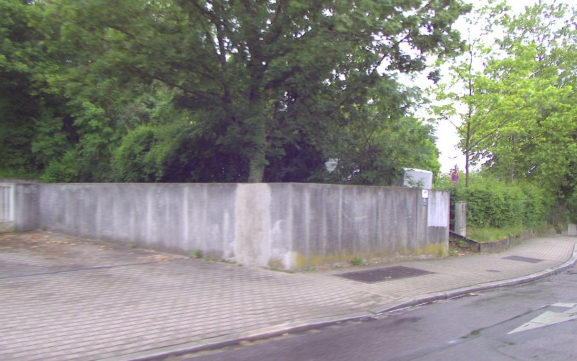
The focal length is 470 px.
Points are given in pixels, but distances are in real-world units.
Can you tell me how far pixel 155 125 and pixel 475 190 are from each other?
49.5ft

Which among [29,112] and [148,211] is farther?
[29,112]

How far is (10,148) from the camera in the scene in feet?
85.1

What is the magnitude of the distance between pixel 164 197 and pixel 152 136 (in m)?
10.9

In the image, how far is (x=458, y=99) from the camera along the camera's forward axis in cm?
1981

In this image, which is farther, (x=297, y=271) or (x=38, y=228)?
(x=38, y=228)

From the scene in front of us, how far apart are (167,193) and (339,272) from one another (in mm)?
4134

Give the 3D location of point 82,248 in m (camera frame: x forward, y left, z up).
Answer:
(10.03, 4.46, -1.41)

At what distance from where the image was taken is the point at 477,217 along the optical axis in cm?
1769

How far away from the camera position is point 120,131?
78.2 ft

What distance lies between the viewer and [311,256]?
9.74 meters

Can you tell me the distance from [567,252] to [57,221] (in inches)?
607

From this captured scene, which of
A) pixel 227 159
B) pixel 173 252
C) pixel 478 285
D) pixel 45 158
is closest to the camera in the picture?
pixel 478 285

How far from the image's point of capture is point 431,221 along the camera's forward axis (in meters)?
12.7

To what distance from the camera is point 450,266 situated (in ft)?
35.7

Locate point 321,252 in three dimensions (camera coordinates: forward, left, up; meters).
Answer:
(9.97, -0.69, -1.47)

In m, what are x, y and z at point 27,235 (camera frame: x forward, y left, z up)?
(10.89, 6.16, -1.24)

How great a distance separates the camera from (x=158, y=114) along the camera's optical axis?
20.8 m

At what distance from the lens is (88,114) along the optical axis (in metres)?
23.4

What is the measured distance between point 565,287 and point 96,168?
2163cm

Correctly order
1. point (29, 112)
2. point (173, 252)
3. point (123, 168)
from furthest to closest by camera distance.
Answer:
point (29, 112) > point (123, 168) > point (173, 252)

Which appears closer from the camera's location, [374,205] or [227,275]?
[227,275]

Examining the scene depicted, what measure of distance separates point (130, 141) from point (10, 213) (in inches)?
361
